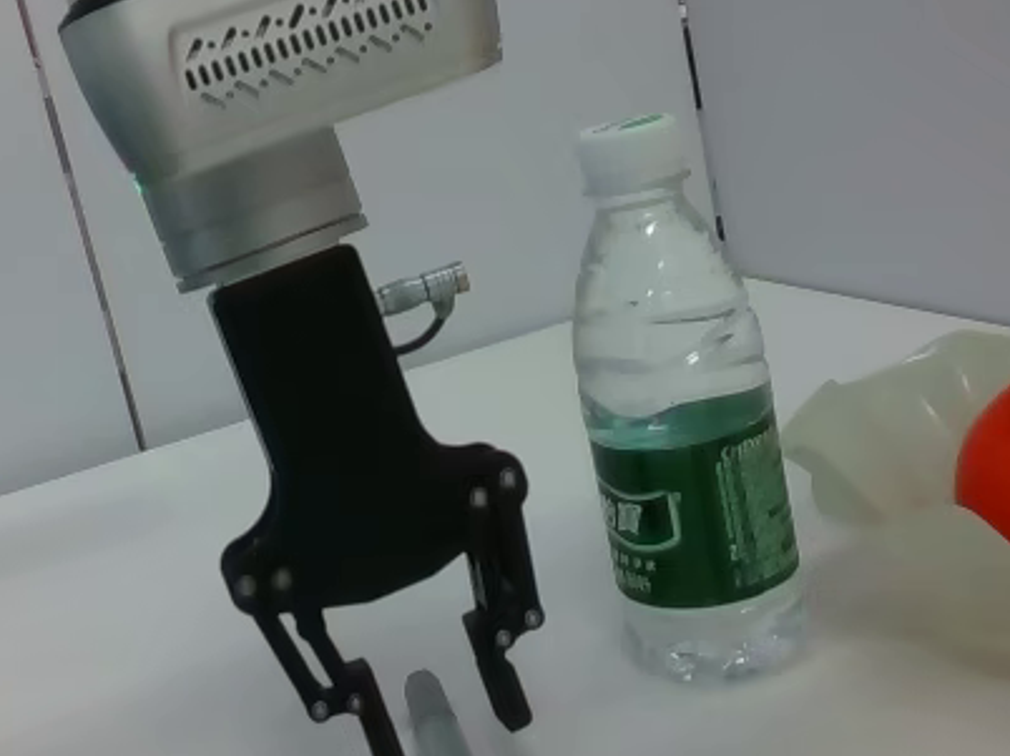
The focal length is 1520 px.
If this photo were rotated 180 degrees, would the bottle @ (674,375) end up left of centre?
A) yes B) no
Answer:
A
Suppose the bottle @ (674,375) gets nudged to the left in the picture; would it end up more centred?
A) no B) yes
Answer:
B
